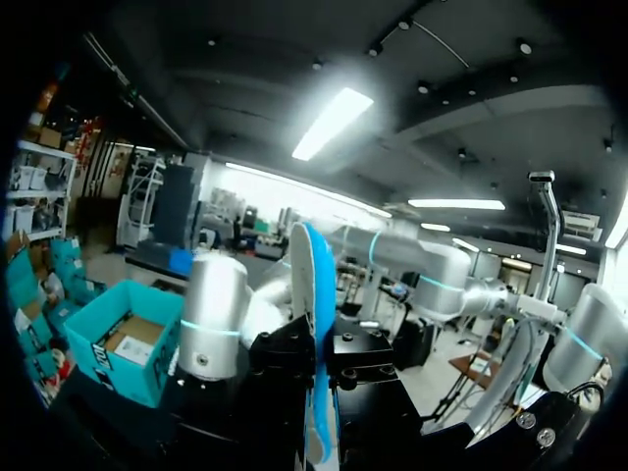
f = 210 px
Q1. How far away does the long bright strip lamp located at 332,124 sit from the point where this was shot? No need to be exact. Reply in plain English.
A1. From where the picture was taken, the long bright strip lamp located at 332,124 is about 1.86m away.

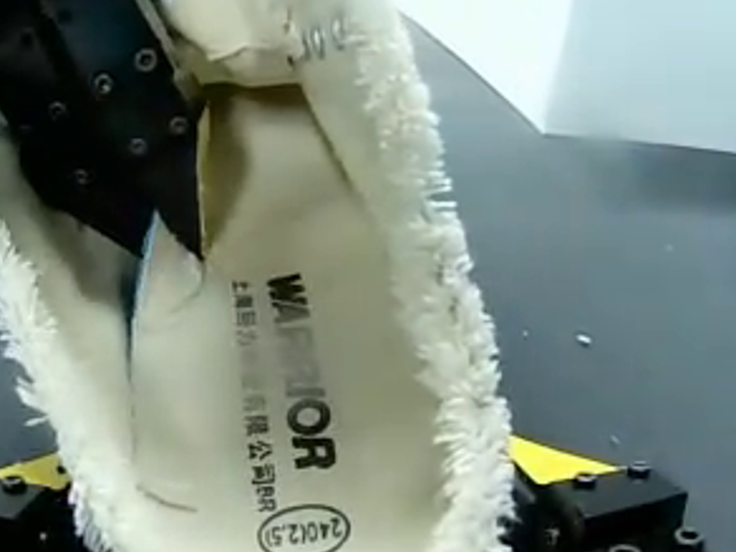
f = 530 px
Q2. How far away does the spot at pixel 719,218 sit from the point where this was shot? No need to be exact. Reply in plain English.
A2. From where the picture was taken, the spot at pixel 719,218 is about 0.26m away.

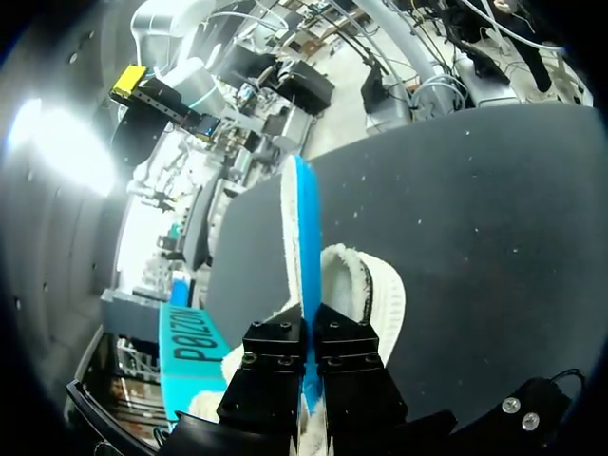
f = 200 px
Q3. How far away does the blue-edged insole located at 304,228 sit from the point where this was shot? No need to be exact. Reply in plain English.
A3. From where the picture was taken, the blue-edged insole located at 304,228 is about 0.10m away.

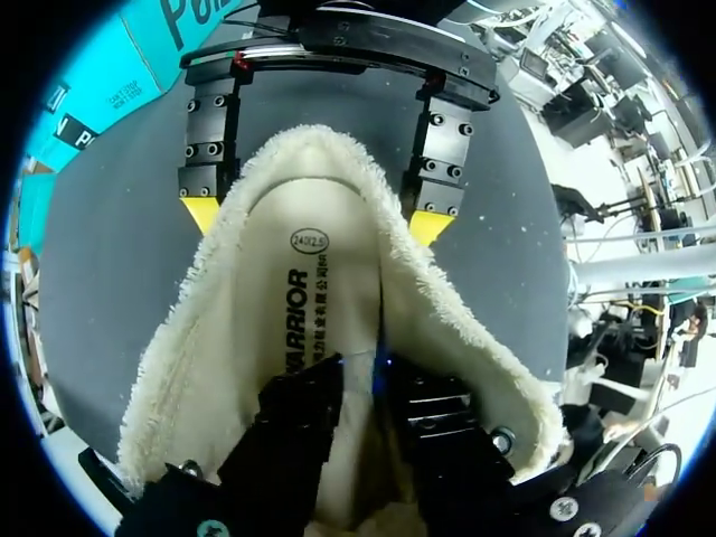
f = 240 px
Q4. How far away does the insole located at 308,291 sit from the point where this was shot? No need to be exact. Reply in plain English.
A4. From where the picture was taken, the insole located at 308,291 is about 0.11m away.

